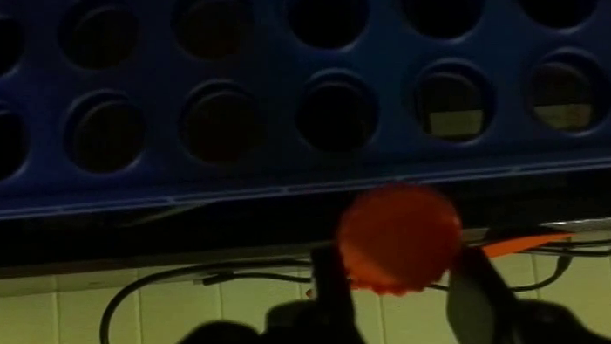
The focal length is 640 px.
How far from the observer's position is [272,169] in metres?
0.191

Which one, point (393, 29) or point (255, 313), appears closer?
point (393, 29)

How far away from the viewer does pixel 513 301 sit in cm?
13.4

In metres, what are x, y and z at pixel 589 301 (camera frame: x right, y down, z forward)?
(0.283, 0.130, 0.642)

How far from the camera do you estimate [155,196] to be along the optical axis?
7.47 inches

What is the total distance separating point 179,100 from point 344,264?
2.99 inches

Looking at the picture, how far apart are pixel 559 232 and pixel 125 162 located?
0.306 metres

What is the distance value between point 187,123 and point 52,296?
509 millimetres

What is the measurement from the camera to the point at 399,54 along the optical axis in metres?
0.197

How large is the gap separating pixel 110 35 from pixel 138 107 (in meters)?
0.028

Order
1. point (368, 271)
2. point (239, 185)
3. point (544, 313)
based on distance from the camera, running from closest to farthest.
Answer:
1. point (544, 313)
2. point (368, 271)
3. point (239, 185)

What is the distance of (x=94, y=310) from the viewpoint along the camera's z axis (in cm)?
63.3

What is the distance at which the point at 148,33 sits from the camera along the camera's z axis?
19.7 cm

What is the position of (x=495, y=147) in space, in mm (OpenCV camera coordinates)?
(56, -7, 193)

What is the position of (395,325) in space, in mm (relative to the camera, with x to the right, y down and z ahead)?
(91, 157, 648)

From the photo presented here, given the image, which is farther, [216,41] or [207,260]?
[207,260]

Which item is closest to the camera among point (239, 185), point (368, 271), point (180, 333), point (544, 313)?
point (544, 313)

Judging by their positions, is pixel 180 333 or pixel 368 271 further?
pixel 180 333

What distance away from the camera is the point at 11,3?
0.198m

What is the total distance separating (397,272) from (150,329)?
517 millimetres

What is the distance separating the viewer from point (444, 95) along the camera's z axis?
0.206 meters

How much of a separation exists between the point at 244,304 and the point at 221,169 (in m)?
0.461

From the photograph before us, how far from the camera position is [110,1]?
20.2cm
